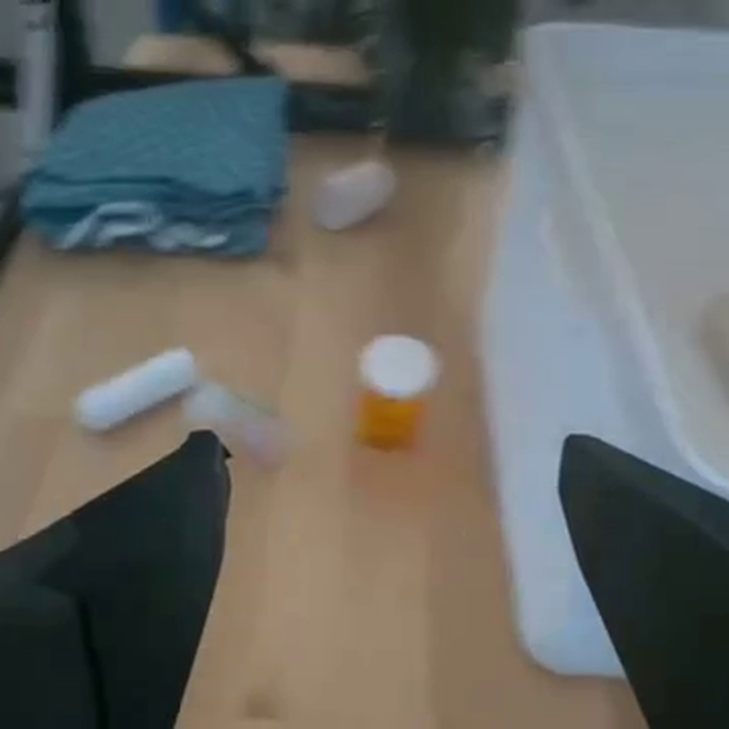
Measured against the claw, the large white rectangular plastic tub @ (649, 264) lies right.
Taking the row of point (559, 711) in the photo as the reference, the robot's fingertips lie above it.
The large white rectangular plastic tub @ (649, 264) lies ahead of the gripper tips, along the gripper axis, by 0.362 m.
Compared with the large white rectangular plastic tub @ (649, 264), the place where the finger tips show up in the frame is lower.
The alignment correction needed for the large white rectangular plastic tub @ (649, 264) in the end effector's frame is 0.205 m right and 0.040 m down.
